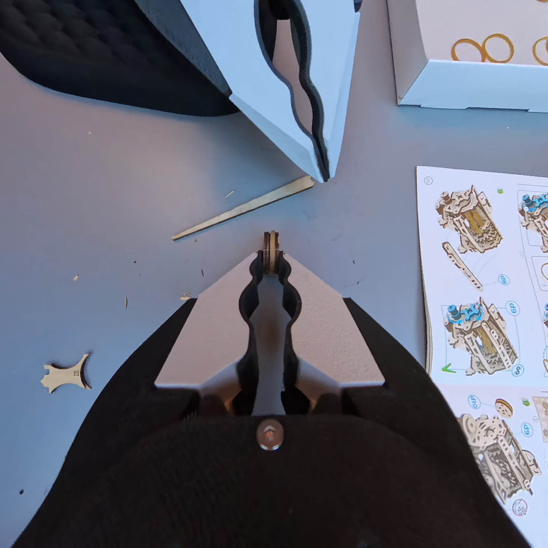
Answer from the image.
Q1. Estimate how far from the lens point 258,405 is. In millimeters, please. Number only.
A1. 143

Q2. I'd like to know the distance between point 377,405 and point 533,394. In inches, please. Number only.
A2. 7.0

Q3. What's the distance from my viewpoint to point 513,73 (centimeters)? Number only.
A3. 15.3

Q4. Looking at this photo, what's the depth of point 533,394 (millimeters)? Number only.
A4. 152

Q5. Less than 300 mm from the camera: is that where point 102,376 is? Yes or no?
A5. Yes.

